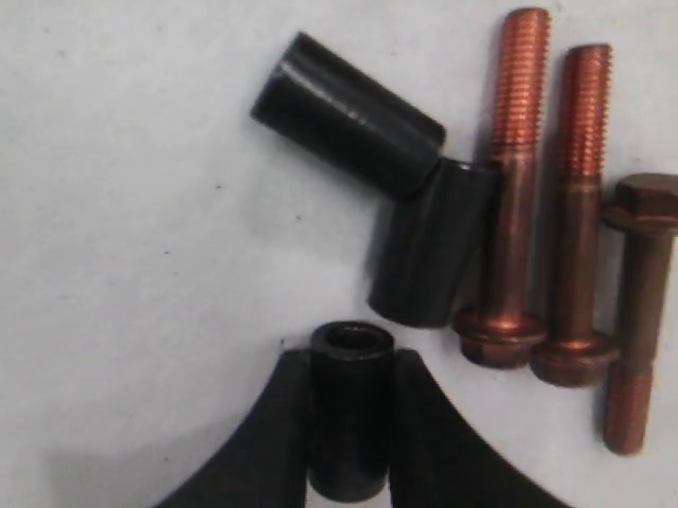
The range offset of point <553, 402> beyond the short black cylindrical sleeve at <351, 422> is 4 cm.
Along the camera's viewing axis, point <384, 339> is 11 cm out.
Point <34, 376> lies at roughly 11 cm from the camera.
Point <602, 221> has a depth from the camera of 11 cm.
